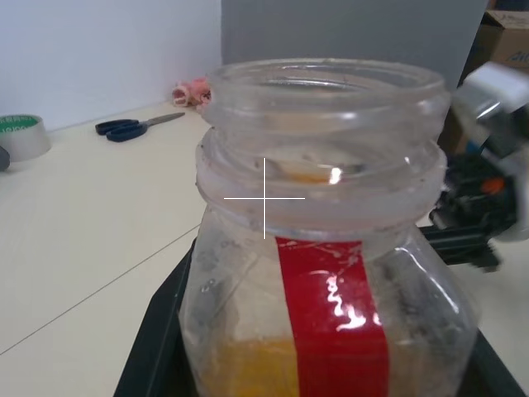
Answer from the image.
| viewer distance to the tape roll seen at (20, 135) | 47.7 cm |
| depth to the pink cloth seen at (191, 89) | 73.1 cm |
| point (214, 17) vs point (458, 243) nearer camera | point (458, 243) |
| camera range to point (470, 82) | 17.9 cm |
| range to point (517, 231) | 20.3 cm |
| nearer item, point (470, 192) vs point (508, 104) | point (508, 104) |
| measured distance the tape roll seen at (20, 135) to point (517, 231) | 60.3 cm |
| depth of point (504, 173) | 19.5 cm |
